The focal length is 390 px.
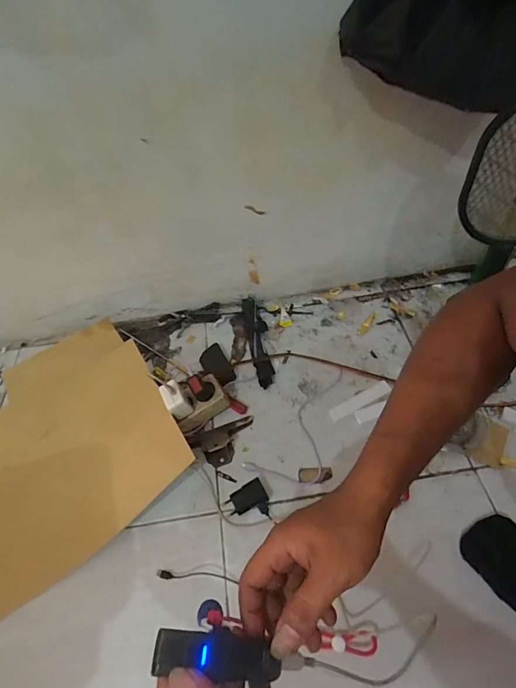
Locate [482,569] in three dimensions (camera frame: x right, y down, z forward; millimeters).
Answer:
(299, 300, 518)

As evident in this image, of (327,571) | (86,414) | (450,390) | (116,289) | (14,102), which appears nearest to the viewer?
(327,571)

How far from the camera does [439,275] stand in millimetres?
875

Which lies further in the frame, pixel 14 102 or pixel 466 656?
pixel 14 102

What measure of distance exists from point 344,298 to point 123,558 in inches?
24.57

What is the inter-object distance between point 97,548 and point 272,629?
381 millimetres

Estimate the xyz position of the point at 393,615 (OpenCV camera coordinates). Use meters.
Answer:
(0.168, 0.337, 0.485)

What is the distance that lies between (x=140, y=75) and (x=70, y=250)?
33.7 centimetres

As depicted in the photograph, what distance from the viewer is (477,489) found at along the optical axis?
0.585m

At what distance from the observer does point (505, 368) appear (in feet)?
1.183

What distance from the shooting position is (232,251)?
0.742 meters

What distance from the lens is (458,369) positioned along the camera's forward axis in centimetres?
34.1

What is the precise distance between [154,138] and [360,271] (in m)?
0.501

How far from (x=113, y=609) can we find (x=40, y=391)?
1.265 feet

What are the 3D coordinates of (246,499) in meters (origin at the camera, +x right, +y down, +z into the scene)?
(-0.017, 0.232, 0.583)

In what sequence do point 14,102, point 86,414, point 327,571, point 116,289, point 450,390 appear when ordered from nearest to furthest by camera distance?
1. point 327,571
2. point 450,390
3. point 14,102
4. point 86,414
5. point 116,289

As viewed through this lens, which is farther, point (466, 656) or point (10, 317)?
point (10, 317)

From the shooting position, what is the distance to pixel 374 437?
33.1 cm

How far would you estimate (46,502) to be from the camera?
0.610m

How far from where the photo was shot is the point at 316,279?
0.847 metres

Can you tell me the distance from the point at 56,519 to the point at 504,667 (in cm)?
62.1

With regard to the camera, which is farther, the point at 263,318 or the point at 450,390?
the point at 263,318

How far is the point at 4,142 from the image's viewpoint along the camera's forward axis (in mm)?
569
